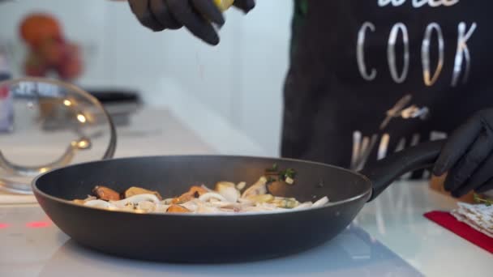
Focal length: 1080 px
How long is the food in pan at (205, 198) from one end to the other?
~225 millimetres
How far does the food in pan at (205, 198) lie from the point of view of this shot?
~964 millimetres
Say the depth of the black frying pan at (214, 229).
~804 millimetres
